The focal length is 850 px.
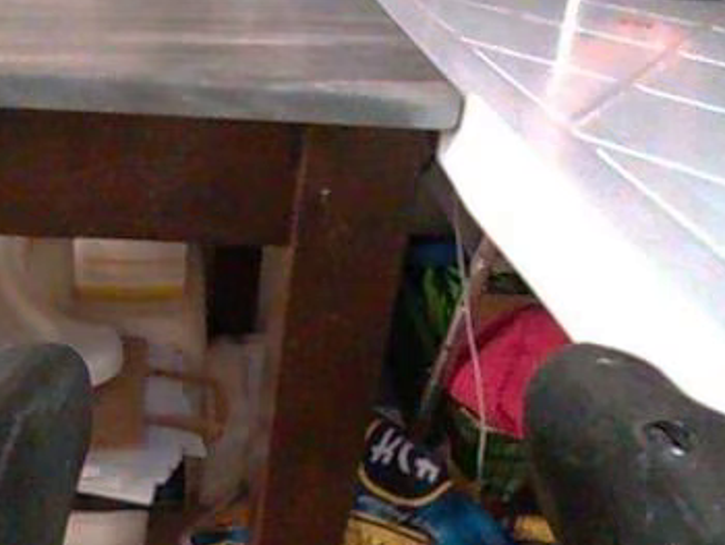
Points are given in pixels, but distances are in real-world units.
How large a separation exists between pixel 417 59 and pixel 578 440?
1.198ft

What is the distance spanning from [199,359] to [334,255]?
0.511 metres

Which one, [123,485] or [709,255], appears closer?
[709,255]

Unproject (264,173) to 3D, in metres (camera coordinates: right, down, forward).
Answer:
(-0.049, -0.048, 0.412)

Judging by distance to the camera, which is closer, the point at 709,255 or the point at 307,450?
the point at 709,255

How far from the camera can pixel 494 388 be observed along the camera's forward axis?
0.882 meters

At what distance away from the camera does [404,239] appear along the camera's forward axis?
43.6 cm

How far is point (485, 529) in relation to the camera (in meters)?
0.803

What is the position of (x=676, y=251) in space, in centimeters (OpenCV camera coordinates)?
(9.5, -0.6, 27.2)

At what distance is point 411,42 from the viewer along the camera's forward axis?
0.463 meters

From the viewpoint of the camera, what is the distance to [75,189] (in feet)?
1.304

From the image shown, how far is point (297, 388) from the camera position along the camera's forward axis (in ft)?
1.546

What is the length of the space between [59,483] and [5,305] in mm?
838

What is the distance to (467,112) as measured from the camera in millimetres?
394

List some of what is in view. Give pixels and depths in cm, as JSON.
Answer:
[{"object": "wooden table", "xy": [61, 46], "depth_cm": 38.0}]

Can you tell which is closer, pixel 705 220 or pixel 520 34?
pixel 705 220

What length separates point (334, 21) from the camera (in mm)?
481

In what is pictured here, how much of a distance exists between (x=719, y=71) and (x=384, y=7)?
0.655 feet
